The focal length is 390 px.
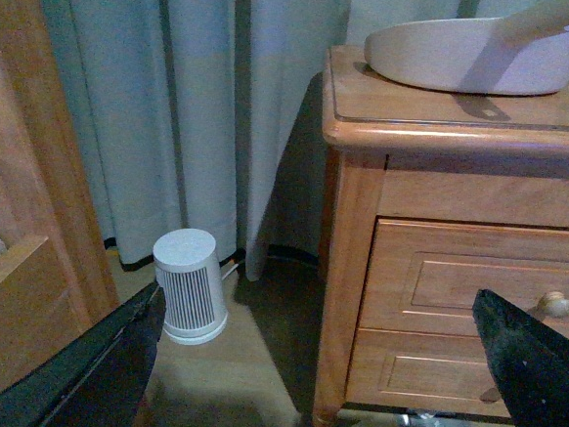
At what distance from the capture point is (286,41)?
2.143 ft

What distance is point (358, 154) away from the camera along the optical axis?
324mm

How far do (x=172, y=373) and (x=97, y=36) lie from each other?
59.6 centimetres

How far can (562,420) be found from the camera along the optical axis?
73mm

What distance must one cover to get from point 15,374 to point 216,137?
0.514 metres

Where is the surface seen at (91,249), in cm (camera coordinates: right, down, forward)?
(-19.4, 3.6, 39.0)

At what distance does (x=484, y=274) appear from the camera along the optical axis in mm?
377

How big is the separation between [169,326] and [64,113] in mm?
534

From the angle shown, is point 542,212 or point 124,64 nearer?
point 542,212

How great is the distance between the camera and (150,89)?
730 mm

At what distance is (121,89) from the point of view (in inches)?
27.44

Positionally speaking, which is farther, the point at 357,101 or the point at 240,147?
the point at 240,147

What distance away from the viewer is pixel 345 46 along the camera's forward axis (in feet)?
2.092

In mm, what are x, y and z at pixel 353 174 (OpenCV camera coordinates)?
(59, -33, 336)

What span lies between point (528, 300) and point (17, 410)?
443mm

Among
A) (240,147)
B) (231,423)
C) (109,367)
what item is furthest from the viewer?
(240,147)

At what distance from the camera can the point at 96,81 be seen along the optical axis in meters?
0.678

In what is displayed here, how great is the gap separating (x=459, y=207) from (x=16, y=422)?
348 mm

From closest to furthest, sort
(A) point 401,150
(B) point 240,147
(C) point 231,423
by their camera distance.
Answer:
(A) point 401,150
(C) point 231,423
(B) point 240,147

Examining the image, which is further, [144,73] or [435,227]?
[144,73]

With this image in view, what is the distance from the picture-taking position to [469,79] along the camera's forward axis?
0.372 m

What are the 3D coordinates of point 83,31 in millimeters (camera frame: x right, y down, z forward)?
(-331, -300, 641)

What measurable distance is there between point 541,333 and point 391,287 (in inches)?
12.84
